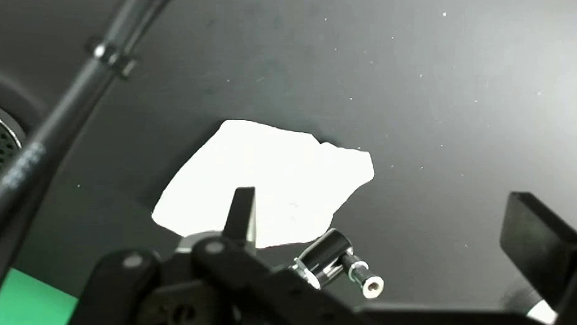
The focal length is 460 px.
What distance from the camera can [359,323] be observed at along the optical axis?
0.08 meters

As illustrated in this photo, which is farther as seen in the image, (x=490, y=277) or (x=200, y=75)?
(x=490, y=277)

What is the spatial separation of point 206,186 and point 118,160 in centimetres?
8.7

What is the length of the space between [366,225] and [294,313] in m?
0.45

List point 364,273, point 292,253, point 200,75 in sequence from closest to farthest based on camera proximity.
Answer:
1. point 364,273
2. point 200,75
3. point 292,253

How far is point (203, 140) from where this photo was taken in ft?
1.48

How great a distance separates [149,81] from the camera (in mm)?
414

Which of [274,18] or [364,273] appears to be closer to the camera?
[364,273]

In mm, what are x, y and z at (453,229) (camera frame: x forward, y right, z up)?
(551, 198, -81)

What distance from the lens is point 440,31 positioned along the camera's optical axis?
42.7cm

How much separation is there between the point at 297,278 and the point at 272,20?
340mm

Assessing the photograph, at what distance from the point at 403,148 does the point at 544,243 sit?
0.36 meters

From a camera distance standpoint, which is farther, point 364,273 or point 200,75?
point 200,75

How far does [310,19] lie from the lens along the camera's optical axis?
40.5 cm

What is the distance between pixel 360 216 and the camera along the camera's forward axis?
52.2 centimetres

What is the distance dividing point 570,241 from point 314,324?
0.08m

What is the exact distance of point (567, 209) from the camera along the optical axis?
0.56 meters

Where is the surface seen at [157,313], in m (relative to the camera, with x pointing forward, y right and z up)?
(0.109, -0.030, -0.035)

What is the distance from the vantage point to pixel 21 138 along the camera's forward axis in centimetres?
39.7

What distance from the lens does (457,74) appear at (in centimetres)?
45.2

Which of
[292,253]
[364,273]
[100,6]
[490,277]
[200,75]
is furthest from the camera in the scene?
[490,277]

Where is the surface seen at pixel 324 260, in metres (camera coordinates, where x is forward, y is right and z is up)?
(0.347, 0.027, -0.074)

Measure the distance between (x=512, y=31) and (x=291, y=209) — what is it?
282 mm
